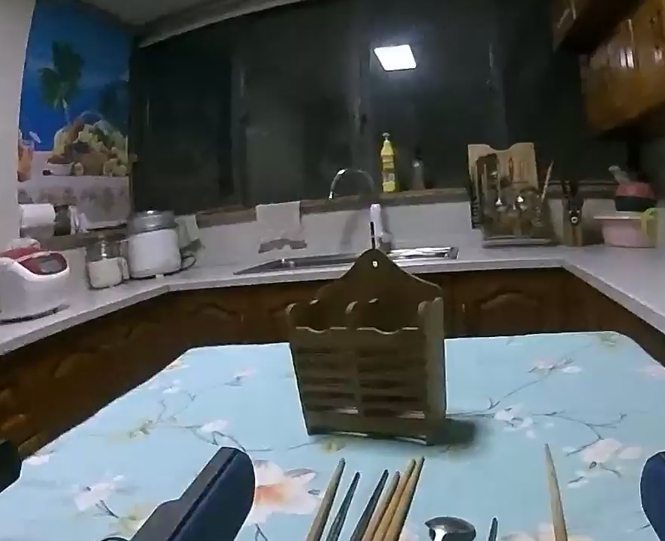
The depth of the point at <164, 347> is 1.68 meters.
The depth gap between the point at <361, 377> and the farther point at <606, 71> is 0.99 meters.
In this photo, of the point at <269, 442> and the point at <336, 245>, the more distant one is the point at <336, 245>.
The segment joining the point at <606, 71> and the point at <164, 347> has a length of 1.97 meters.
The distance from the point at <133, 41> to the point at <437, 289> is 2.78 meters.
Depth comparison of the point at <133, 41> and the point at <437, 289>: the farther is the point at <133, 41>.
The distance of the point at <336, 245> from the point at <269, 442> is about 1.65 meters.
